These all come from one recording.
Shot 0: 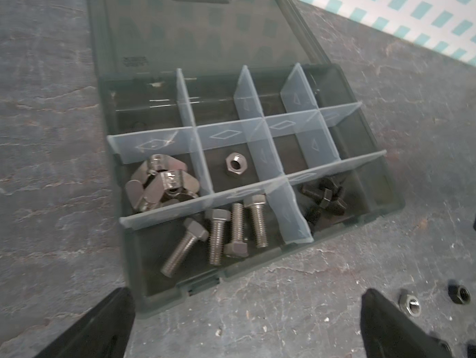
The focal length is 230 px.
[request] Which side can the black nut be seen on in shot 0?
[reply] Right
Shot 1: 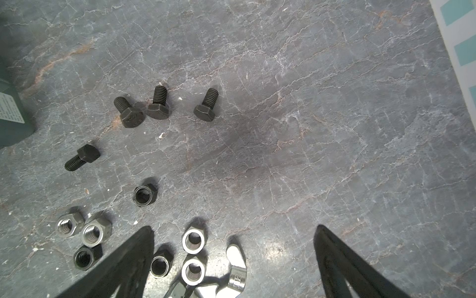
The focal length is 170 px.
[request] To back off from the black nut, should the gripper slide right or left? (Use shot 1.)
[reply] Right
